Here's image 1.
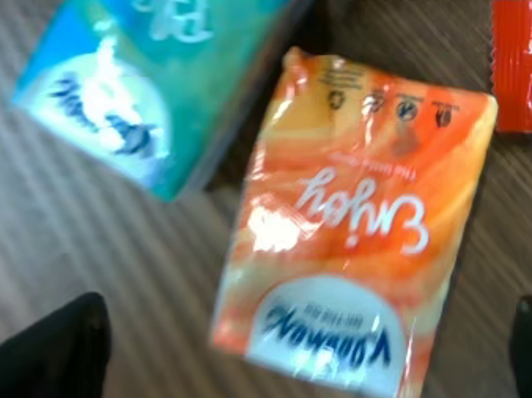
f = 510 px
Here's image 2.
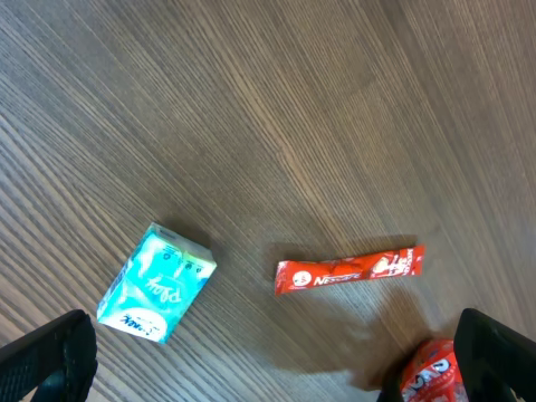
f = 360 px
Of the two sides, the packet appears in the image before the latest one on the right.
